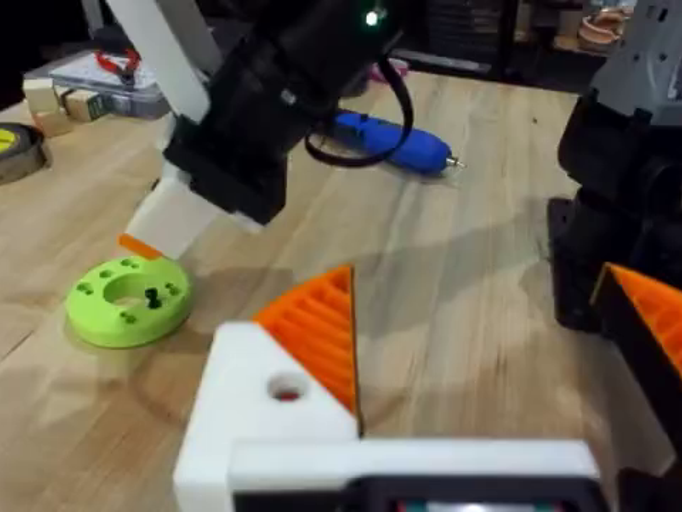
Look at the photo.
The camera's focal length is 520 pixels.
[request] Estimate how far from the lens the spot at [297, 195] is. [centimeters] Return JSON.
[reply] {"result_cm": 55.7}
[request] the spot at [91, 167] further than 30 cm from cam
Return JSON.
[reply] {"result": true}
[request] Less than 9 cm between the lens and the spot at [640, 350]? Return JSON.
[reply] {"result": false}
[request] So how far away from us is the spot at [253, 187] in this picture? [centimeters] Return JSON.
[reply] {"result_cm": 26.2}
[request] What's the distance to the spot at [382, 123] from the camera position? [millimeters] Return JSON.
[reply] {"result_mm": 615}
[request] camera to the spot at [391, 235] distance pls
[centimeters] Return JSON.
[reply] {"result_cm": 50.4}
